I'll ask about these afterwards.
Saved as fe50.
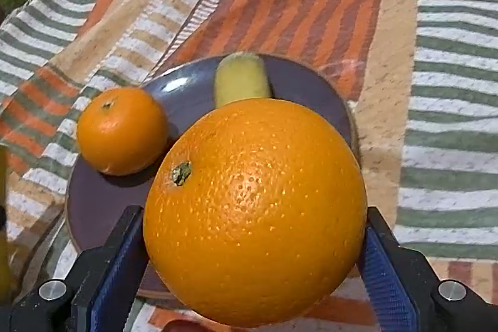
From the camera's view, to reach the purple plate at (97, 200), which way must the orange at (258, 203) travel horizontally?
left

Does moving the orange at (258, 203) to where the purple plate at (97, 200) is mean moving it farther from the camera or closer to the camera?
farther

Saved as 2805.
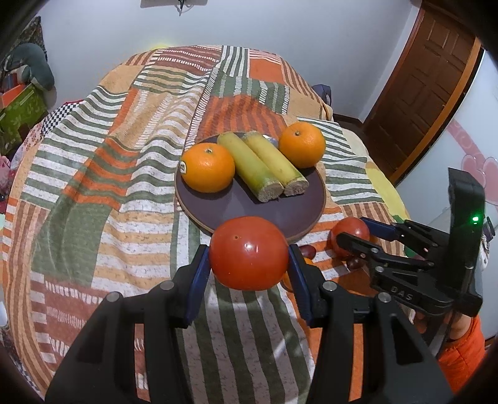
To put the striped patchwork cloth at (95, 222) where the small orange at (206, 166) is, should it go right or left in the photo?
right

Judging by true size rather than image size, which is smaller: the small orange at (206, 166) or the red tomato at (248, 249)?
the red tomato

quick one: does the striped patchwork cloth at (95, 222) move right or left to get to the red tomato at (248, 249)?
right

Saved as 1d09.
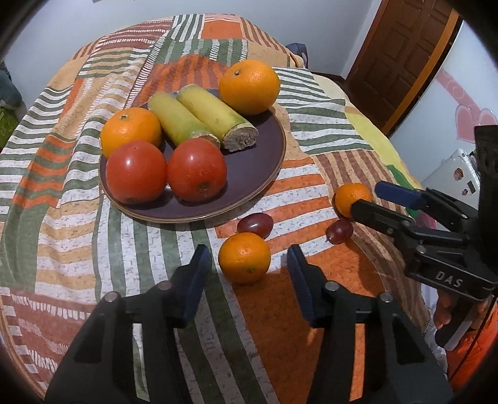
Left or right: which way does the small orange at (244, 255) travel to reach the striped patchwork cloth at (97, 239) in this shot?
left

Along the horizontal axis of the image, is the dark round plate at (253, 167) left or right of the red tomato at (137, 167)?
right

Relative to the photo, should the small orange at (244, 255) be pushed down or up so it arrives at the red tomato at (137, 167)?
up

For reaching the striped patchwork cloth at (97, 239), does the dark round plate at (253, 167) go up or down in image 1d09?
down

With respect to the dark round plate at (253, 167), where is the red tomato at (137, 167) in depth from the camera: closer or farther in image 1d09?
closer

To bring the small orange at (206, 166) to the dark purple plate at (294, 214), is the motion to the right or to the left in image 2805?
right

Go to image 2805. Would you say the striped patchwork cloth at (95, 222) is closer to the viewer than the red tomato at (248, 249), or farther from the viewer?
farther

